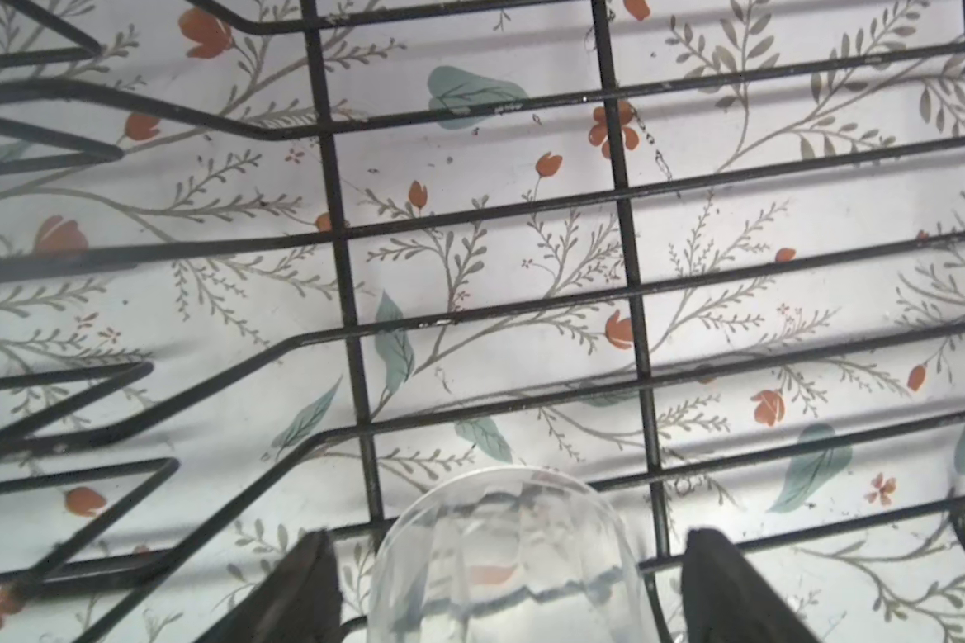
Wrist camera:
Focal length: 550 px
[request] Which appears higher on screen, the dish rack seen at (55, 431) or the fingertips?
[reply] In the photo, the dish rack seen at (55, 431) appears higher than the fingertips.
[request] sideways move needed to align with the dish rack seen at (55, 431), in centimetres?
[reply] Lining my fingers up with the dish rack seen at (55, 431) takes a sideways move of 13.9 centimetres left.
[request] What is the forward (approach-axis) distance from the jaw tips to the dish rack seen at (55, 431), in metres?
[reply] In the pointing direction, the distance still to close between the jaws and the dish rack seen at (55, 431) is 0.068 metres.
